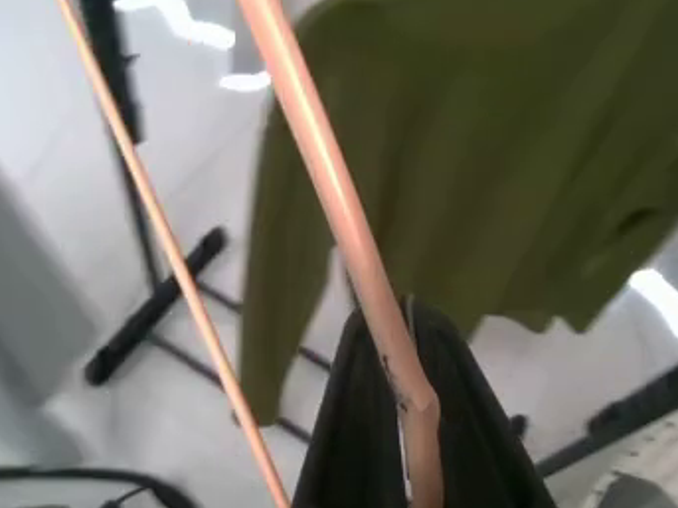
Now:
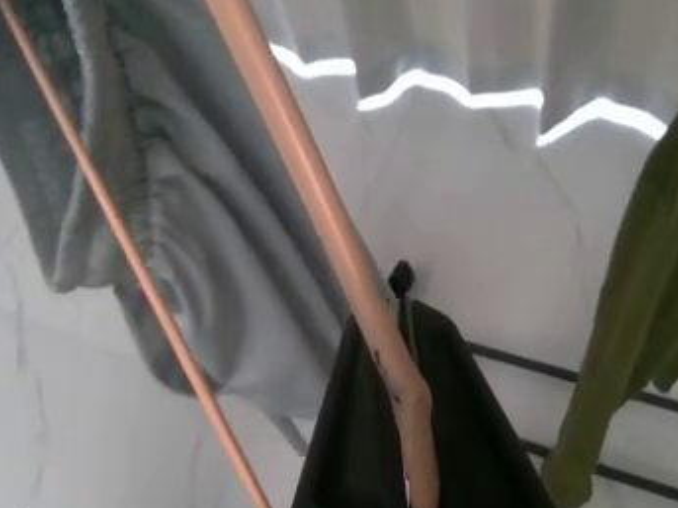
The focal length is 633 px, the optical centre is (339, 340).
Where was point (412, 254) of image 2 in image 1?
[226, 223]
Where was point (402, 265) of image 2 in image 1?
[216, 231]
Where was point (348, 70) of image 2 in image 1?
[225, 42]
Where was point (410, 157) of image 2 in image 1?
[258, 139]
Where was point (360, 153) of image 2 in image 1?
[215, 120]
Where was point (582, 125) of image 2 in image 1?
hidden
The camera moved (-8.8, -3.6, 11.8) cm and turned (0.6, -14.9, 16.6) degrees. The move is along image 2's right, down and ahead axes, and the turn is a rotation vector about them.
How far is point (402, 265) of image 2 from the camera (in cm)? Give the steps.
In image 1: (216, 231)
Lens distortion: small
Corrected for the turn = (216, 231) rotated by (-0.6, 14.9, -16.6) degrees = (356, 255)
Parallax in x = 356 - 402 = -46 px
Pixels from centre = 356 - 339 = 17 px
Depth = (focal length * move right - pixels from centre * move ahead) / parallax = (633 * (-8.8) - 17 * 11.8) / (-46) = (-5570.4 - 200.6) / (-46) = -5771 / (-46) = 125.5 cm
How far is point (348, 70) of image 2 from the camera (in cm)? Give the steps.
In image 1: (225, 42)
Lens distortion: small
Corrected for the turn = (225, 42) rotated by (-0.6, 14.9, -16.6) degrees = (312, 79)
Parallax in x = 312 - 348 = -36 px
Pixels from centre = 312 - 339 = -27 px
Depth = (focal length * move right - pixels from centre * move ahead) / parallax = (633 * (-8.8) - (-27) * 11.8) / (-36) = (-5570.4 - (-318.6)) / (-36) = -5251.8 / (-36) = 145.9 cm
